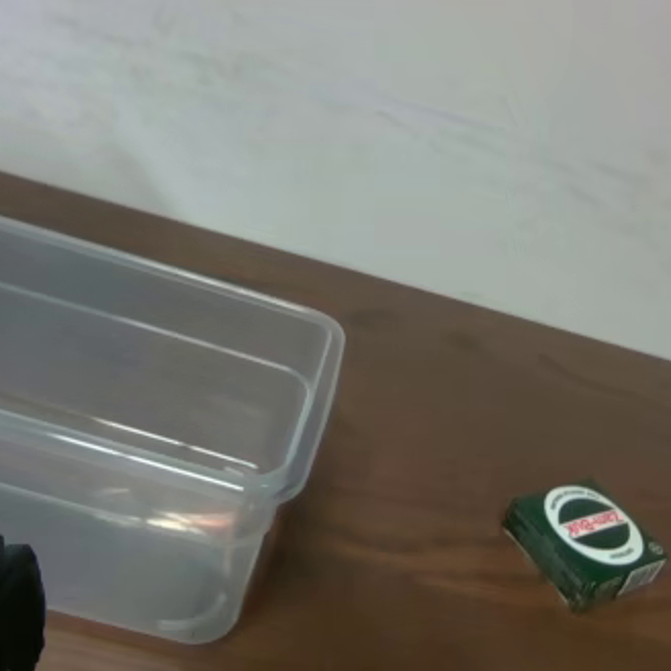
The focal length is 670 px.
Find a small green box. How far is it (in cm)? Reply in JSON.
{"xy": [594, 555], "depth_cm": 33.5}
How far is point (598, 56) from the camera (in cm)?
51.2
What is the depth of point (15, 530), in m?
0.233
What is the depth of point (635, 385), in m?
0.574
